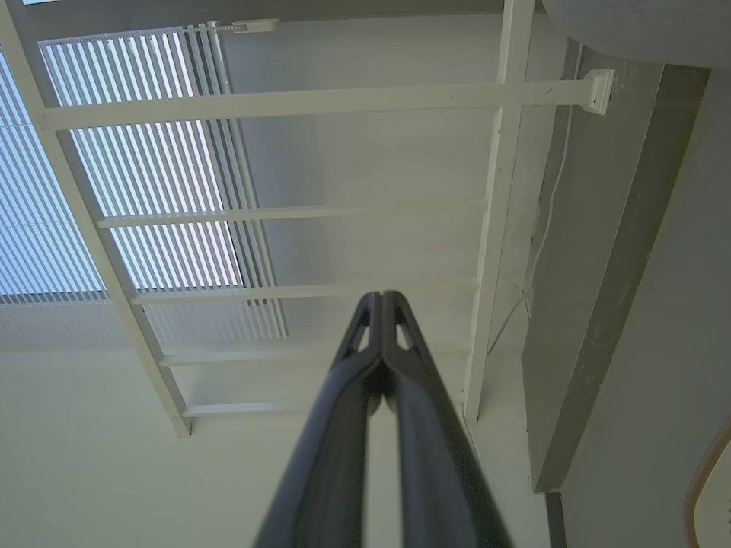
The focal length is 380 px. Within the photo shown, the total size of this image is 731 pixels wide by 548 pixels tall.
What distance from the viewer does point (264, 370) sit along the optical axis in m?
1.12

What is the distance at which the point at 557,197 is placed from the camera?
2.446ft

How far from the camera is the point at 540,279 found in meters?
0.85

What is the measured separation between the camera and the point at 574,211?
2.232ft

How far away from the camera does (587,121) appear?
0.62 m

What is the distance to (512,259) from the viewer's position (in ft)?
3.09

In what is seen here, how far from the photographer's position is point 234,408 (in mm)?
1060
